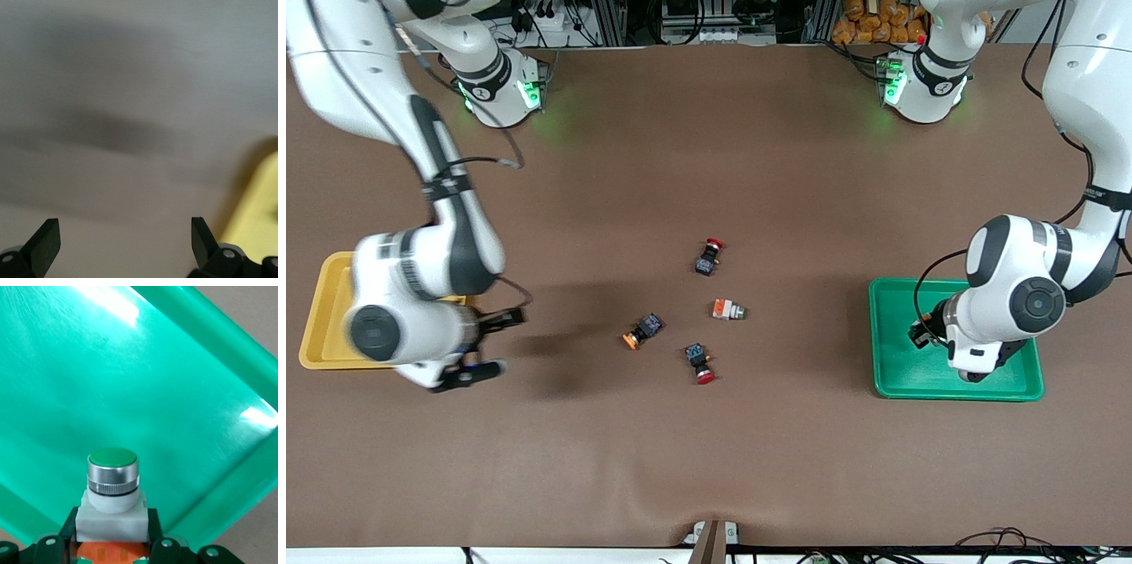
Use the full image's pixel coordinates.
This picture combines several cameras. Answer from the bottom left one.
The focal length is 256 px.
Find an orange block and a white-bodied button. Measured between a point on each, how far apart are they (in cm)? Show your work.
Orange block: at (108, 560), depth ~ 13.1 cm
White-bodied button: at (112, 502), depth ~ 12.8 cm
Difference in the image plane ~ 3.1 cm
Depth difference = 13.1 - 12.8 = 0.3 cm
Total distance = sqrt(difference in the image plane**2 + depth difference**2) = sqrt(3.1**2 + 0.3**2) = 3.1 cm
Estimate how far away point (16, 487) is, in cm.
25.0
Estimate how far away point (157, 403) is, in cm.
20.7
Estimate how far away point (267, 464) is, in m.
0.196
